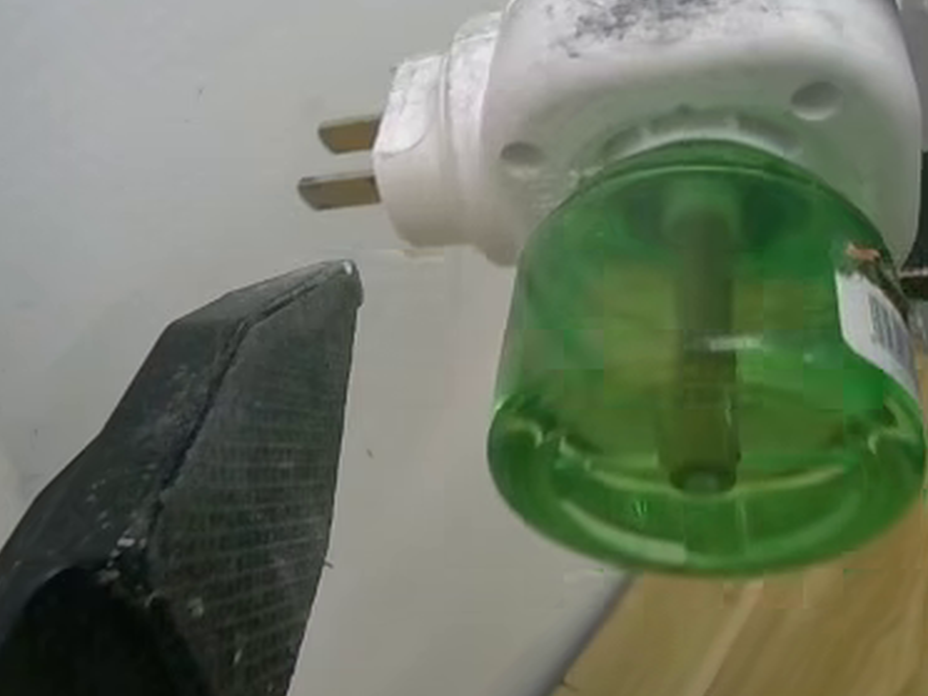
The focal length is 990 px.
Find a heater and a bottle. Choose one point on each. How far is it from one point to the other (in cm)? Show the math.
Heater: pixel (677, 73), depth: about 9.7 cm
Bottle: pixel (709, 370), depth: about 8.4 cm
Gap in the image plane: about 2.7 cm
Depth gap = 9.7 - 8.4 = 1.3 cm
Distance = sqrt(gap in the image plane^2 + depth gap^2) = sqrt(2.7^2 + 1.3^2) = 3.0 cm
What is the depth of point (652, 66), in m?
0.097
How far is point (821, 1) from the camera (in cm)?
9.9
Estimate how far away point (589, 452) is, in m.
0.090
